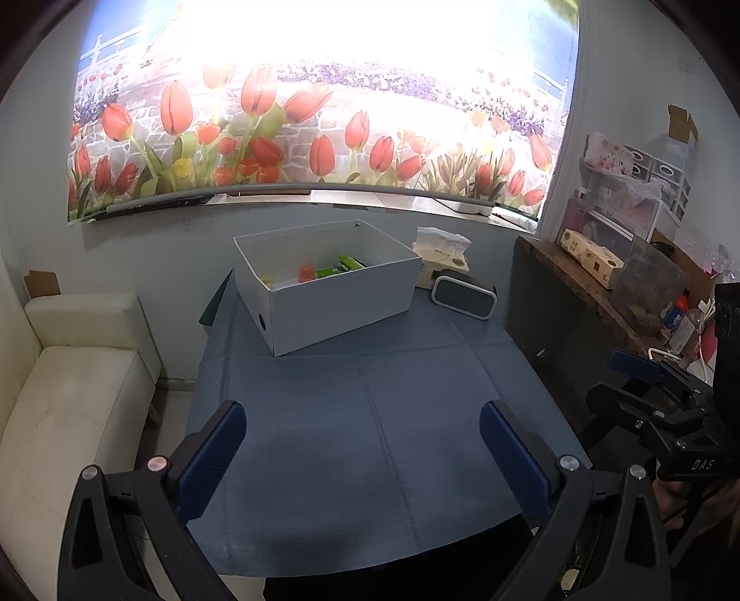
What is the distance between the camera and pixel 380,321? 52.8 cm.
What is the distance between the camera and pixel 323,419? 34.9 cm.
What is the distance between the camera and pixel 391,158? 61.7 cm.
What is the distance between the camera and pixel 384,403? 38.3 cm.
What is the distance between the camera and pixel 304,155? 56.2 cm.
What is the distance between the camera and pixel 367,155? 59.9 cm.
